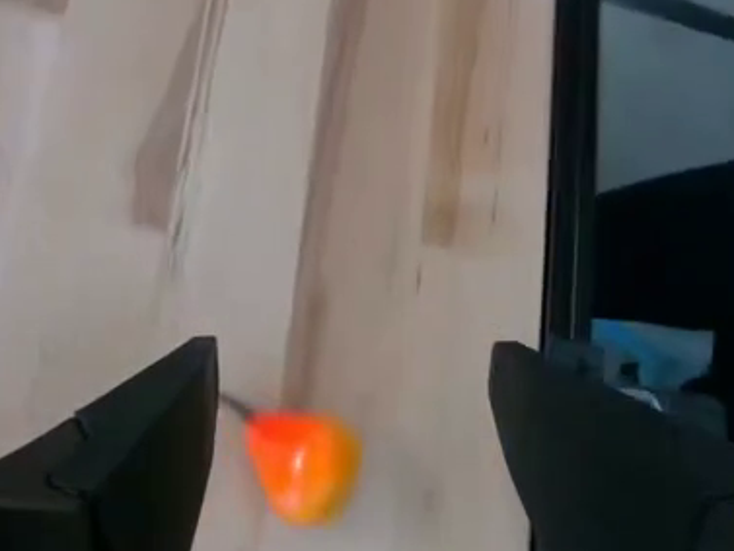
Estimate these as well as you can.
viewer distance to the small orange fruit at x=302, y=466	7.2 inches
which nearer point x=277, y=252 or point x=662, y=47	point x=277, y=252
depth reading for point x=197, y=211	8.0 inches
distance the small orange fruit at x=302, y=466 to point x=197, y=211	3.5 inches
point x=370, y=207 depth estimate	9.0 inches
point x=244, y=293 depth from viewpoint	8.1 inches
